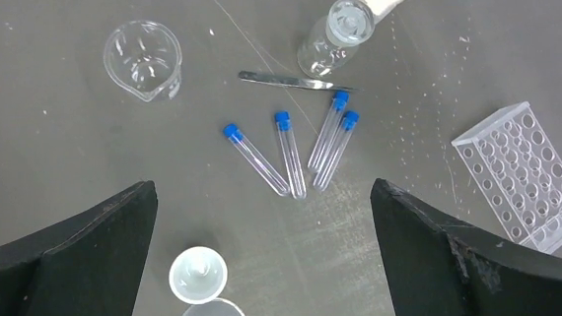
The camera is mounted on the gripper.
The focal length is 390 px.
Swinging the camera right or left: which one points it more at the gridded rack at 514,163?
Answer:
Right.
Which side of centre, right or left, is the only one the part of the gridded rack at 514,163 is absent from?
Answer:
Left.
